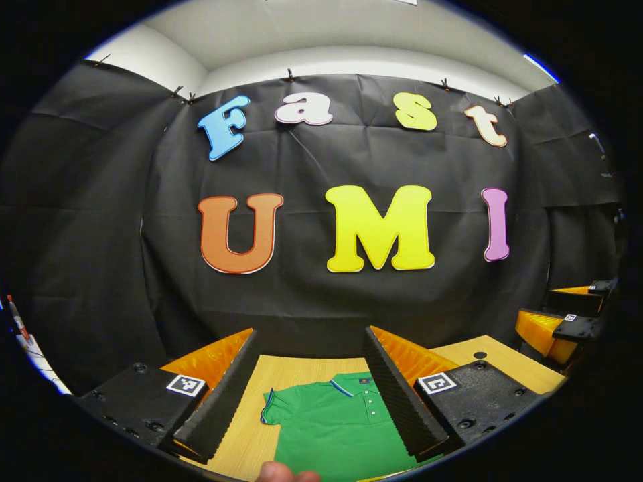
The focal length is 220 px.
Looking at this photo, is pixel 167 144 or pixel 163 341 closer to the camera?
pixel 163 341

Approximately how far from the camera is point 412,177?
0.65 m

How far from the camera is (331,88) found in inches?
26.68

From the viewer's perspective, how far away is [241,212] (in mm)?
664

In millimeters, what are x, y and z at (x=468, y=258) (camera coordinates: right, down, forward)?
(494, 64, 593)

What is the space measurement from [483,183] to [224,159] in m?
0.95

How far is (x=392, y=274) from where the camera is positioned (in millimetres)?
622

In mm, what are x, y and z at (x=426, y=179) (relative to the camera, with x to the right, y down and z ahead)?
(362, -238, 642)

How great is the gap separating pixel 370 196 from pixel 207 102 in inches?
35.99

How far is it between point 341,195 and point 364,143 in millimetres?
241

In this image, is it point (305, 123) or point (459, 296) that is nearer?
point (459, 296)

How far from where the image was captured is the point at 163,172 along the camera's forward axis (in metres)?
0.62

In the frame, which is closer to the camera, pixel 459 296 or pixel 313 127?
pixel 459 296

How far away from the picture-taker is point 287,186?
26.38 inches

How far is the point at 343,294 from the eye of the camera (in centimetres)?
62.0

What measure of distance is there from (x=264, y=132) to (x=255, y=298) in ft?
2.21

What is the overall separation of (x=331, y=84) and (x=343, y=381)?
1.20 metres

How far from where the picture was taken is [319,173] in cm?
66.3

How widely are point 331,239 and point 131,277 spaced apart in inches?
28.32

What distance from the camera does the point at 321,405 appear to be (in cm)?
34.7

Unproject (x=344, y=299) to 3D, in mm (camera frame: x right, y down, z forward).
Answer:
(70, 200, 619)
